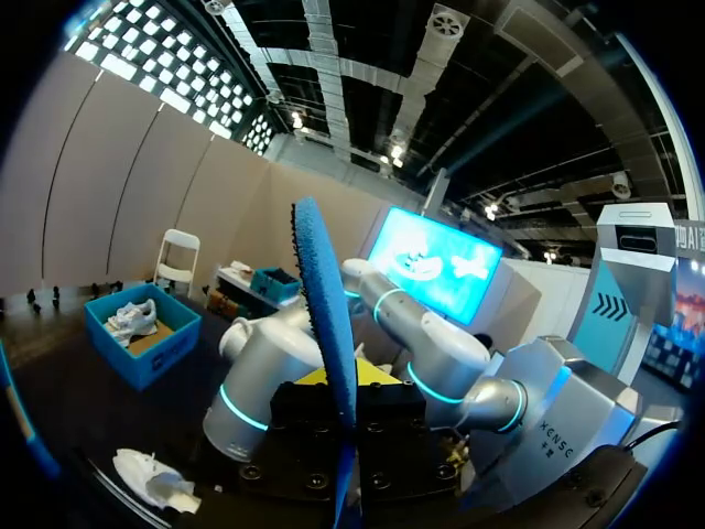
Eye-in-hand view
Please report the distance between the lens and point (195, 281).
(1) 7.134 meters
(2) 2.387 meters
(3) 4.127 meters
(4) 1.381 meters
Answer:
2
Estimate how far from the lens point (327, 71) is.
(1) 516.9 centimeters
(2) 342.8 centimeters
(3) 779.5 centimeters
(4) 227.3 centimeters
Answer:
2
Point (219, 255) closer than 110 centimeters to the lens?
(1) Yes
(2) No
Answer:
2
